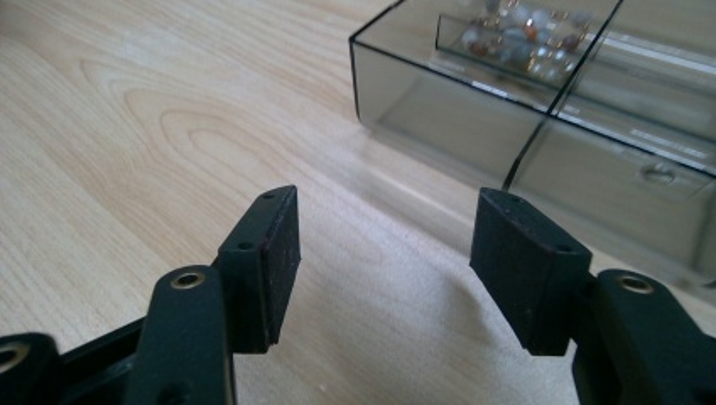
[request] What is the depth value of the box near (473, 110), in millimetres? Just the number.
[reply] 109
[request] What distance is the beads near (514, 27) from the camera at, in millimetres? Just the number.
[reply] 187
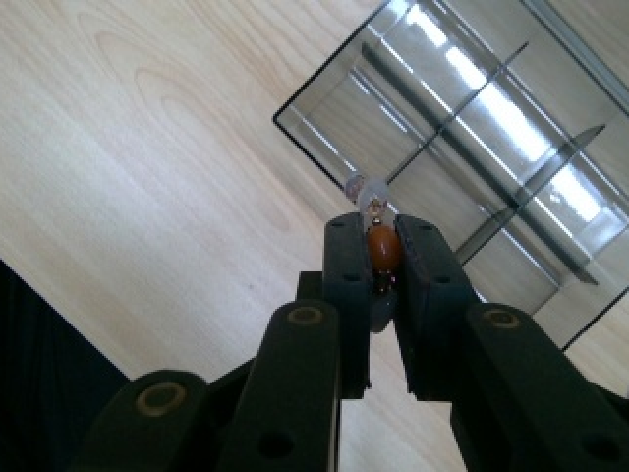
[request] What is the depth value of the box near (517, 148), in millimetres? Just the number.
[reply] 235
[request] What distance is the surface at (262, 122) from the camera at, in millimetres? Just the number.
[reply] 247
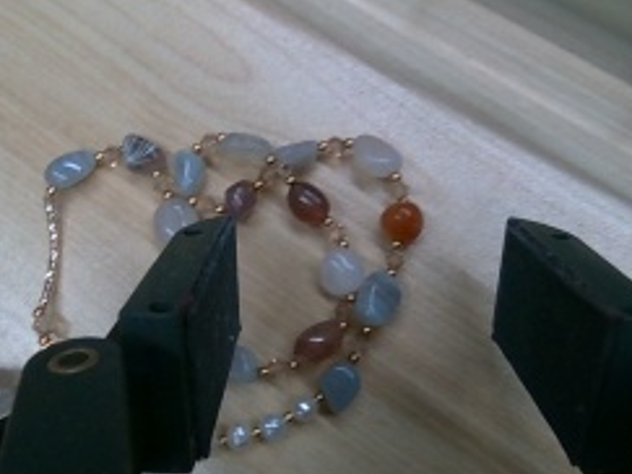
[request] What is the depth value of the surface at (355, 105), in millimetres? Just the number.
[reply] 125
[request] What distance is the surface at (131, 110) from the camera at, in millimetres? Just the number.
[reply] 127
